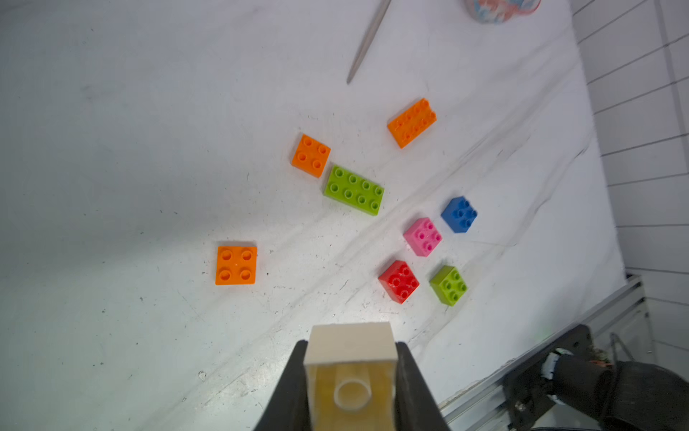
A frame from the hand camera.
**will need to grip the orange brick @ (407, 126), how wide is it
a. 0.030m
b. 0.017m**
a

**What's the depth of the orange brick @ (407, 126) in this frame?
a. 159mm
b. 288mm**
b

